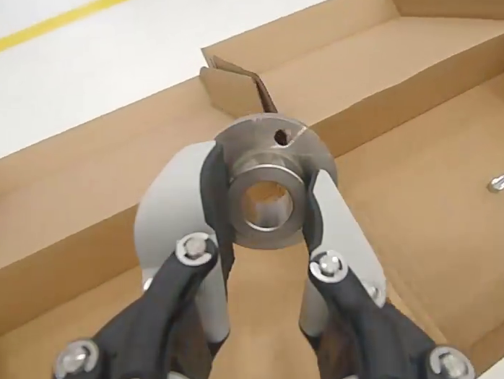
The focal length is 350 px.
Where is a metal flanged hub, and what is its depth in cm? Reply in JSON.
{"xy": [271, 155], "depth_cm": 12.9}
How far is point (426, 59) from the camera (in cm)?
34.6
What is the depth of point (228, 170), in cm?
13.1
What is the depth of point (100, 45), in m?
1.601
